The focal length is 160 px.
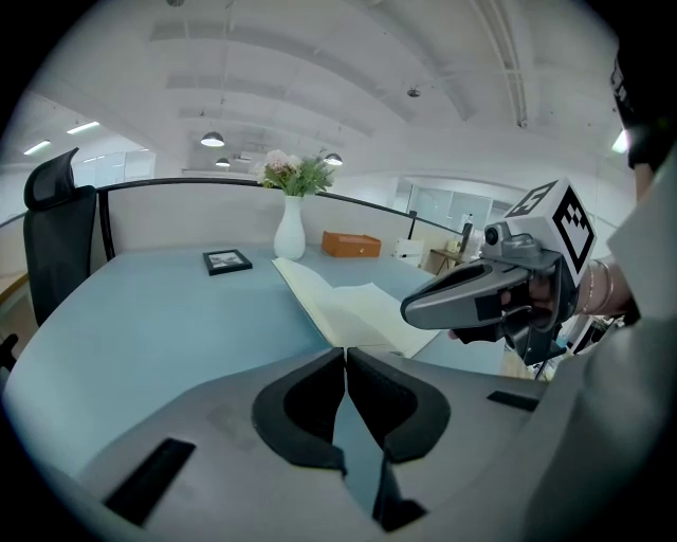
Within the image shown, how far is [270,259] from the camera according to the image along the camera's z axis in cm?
48.3

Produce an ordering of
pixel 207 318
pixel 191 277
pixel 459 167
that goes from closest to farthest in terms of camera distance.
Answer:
pixel 207 318 < pixel 191 277 < pixel 459 167

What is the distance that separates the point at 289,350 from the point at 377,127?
5.409 meters

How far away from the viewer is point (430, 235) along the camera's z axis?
4.936ft

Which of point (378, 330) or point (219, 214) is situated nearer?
point (378, 330)

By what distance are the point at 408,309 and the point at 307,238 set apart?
0.702 metres

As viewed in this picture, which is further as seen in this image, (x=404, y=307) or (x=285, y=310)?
(x=285, y=310)

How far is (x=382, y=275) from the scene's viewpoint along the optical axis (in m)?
0.530

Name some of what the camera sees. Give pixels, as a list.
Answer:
- open book (348,303)

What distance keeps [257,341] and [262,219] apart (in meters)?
0.560

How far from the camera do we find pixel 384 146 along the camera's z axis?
12.266ft

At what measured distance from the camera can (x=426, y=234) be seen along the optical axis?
4.763 feet

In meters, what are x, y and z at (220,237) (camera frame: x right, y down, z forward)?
(-0.476, -0.133, 0.537)

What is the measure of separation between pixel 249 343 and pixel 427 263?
1.855m

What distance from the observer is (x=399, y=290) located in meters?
0.439

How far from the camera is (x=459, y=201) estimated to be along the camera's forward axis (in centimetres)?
361.8

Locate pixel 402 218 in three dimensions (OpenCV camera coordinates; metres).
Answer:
(0.461, -0.399, 1.135)

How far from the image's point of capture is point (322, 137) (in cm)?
410.7
